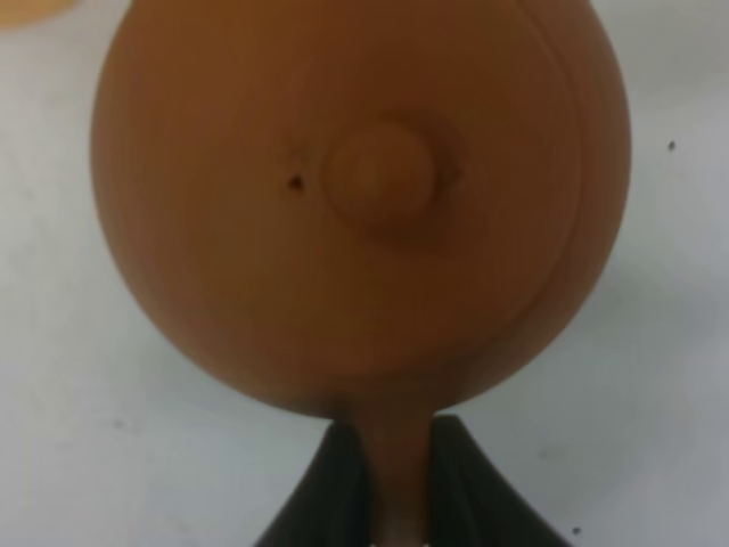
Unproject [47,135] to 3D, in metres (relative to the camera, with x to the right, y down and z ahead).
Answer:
(-0.072, -0.033, 0.159)

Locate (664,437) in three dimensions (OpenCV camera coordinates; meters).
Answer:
(0.089, 0.047, 0.204)

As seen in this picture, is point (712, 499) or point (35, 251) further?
point (712, 499)

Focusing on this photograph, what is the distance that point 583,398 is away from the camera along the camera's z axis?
196mm

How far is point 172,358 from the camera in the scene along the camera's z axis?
0.567ft

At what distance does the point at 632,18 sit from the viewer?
17.9cm

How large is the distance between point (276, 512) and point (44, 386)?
0.067 m

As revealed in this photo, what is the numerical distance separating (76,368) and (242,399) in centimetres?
4.1

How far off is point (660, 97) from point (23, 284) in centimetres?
16.8

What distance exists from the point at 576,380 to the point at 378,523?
0.107 m

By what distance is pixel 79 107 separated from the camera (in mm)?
159

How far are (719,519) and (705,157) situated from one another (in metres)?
0.110

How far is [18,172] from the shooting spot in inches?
6.29

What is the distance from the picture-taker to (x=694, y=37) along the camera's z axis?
0.601 feet

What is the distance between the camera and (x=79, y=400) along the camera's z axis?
17.1 cm

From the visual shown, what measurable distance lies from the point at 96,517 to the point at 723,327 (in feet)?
0.592

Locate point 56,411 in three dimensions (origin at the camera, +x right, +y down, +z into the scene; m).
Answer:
(-0.075, 0.033, 0.170)

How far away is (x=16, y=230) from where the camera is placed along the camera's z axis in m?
0.162

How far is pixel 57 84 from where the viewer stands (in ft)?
0.515
